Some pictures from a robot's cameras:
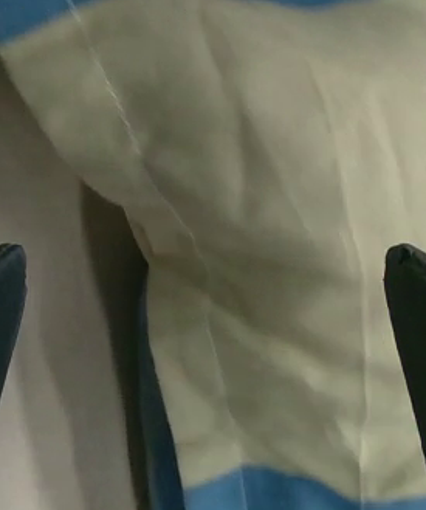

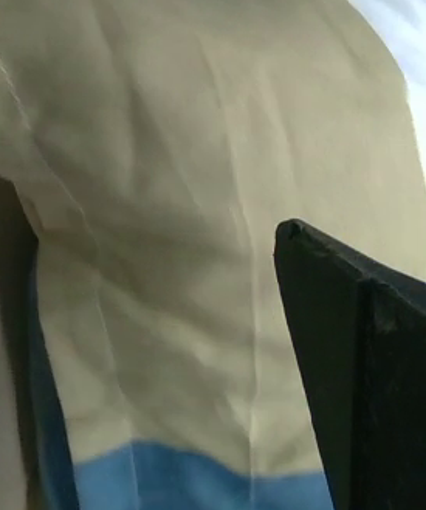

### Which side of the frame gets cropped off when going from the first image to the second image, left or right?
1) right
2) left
2

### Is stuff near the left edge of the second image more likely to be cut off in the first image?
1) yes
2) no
2

